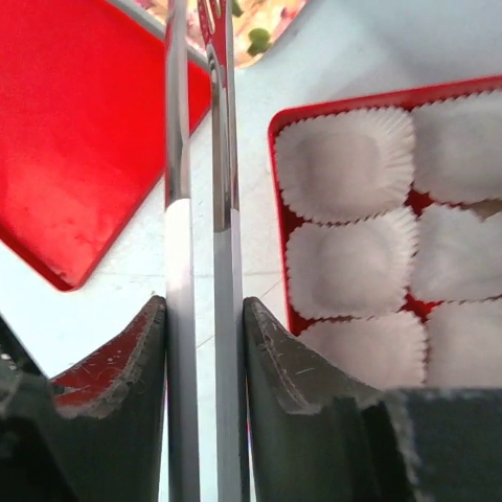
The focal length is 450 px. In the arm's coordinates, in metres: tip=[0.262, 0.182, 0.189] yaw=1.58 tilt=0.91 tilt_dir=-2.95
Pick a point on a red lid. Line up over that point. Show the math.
Red lid: at (22, 109)
Going straight down, the gripper lands at: (204, 305)
Offset right in the image: about -0.196 m
Offset up in the image: about 0.137 m
Image right, in the arm's axes = (cos(yaw), sin(yaw)) = (cos(1.58), sin(1.58)) = (-0.009, 1.000)
Image up, in the arm's axes = (-sin(yaw), cos(yaw)) = (-1.000, -0.009)
Move = offset right * image right + offset up * image up = -0.196 * (-0.009, 1.000) + 0.137 * (-1.000, -0.009) = (-0.135, -0.197) m
Goal = tip + move = (0.262, 0.182) + (-0.135, -0.197) = (0.127, -0.015) m
Distance to move = sqrt((-0.135)^2 + (-0.197)^2) = 0.239 m
Lined up before moving (within 0.02 m)? 0.239 >= 0.02, so no
